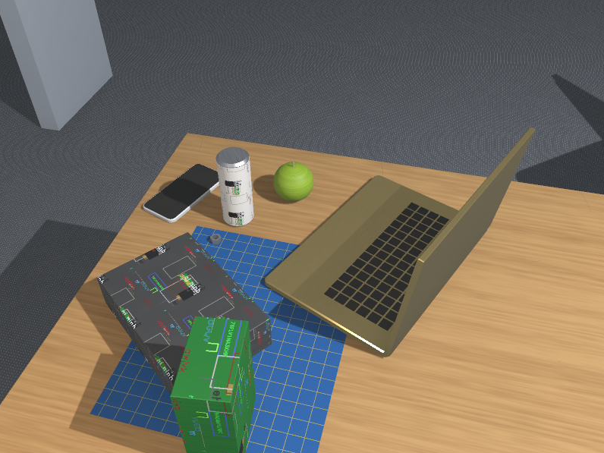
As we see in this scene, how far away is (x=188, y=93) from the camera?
2.588m

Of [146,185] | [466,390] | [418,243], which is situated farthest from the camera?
[146,185]

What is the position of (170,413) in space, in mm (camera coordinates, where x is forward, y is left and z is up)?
(739, 168, -239)

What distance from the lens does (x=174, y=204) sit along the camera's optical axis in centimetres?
102.2

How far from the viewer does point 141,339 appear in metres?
0.751

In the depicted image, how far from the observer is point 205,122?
7.941ft

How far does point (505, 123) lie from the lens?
7.942ft

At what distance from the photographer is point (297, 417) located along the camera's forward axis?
0.736 m

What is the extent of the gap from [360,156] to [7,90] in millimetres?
1628

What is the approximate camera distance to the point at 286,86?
2.633m

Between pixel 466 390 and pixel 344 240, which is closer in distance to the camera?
pixel 466 390

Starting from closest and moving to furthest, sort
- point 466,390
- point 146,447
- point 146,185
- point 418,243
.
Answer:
point 146,447 → point 466,390 → point 418,243 → point 146,185

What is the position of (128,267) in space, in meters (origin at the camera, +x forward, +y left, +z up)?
(0.842, 0.252, -0.060)

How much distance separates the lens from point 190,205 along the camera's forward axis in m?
1.021

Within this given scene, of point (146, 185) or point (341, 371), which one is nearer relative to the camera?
point (341, 371)

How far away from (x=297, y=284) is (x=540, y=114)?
6.459ft

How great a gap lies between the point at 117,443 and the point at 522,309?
23.34 inches

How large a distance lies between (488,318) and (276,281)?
318 mm

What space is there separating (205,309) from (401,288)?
0.296 meters

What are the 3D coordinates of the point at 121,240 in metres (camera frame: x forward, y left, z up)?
(0.968, 0.303, -0.023)

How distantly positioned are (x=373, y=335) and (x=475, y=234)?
0.228 m

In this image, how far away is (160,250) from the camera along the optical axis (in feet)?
2.847

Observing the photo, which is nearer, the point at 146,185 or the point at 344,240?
the point at 344,240
